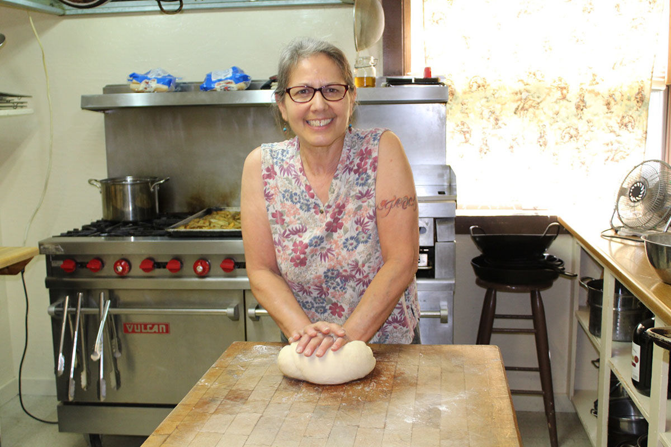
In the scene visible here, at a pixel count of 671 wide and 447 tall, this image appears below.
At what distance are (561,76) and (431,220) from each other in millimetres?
1044

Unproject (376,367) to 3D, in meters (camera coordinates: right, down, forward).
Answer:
(0.09, 0.31, 1.28)

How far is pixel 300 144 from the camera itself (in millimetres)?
1544

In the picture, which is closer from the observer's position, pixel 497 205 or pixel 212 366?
pixel 212 366

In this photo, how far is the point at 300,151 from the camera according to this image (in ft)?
5.10

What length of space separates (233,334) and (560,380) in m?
1.62

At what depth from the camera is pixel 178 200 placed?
114 inches

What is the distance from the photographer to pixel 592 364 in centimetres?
268

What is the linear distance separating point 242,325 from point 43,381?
1.43m

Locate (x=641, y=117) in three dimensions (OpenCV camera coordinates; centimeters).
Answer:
(140, -49, 272)

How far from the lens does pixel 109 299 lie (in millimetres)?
2328

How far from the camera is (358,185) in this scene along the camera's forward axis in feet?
4.87

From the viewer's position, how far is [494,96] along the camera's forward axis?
9.16 ft

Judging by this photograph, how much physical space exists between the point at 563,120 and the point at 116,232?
204cm

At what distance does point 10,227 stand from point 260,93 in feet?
5.00

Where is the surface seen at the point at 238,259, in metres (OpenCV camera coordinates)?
(-0.37, 0.14, 2.28)

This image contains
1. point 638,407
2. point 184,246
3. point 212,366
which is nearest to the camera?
point 212,366

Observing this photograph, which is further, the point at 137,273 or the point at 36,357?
the point at 36,357

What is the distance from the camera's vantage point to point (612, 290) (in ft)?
6.42

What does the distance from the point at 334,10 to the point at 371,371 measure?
1989 mm

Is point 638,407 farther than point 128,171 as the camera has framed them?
No

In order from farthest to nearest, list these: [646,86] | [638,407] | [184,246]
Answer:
[646,86]
[184,246]
[638,407]

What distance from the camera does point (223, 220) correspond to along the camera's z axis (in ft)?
8.15
